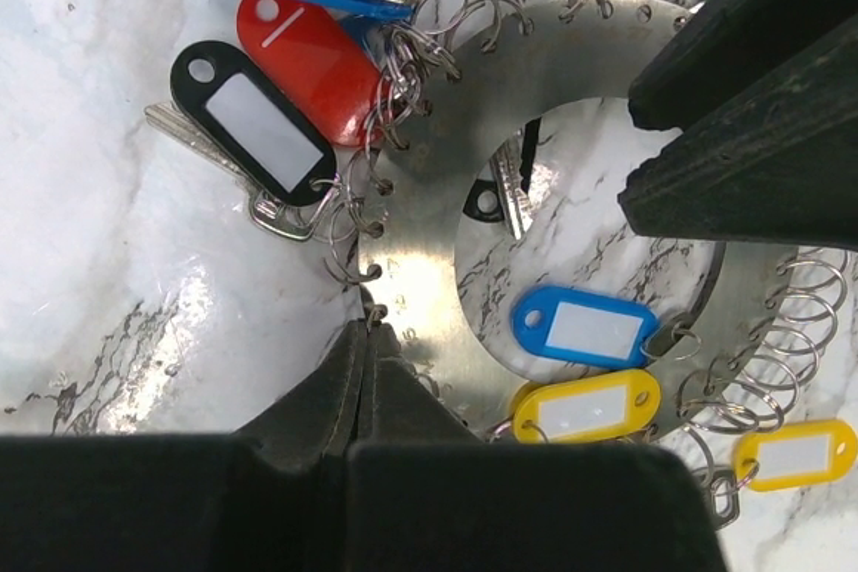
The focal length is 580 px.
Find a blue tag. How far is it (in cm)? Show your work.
Position in the image: (562, 324)
Edge pixels: (577, 363), (589, 293)
Apparent span = √((589 − 577)² + (363 − 293)²) = 71 px
True span ≈ 2.2 cm
Depth = focal length × true span / apparent span = 580 × 2.2 / 71 = 18.0 cm
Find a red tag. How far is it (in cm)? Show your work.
Position in the image: (303, 50)
Edge pixels: (282, 89), (344, 32)
Apparent span = √((344 − 282)² + (89 − 32)²) = 84 px
True span ≈ 2.2 cm
Depth = focal length × true span / apparent span = 580 × 2.2 / 84 = 15.2 cm
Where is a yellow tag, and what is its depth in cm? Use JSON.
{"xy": [613, 405], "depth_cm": 17.6}
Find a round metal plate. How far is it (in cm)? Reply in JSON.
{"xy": [592, 55], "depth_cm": 15.5}
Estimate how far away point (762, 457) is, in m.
0.197
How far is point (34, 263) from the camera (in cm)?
15.0
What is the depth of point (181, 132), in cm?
15.1
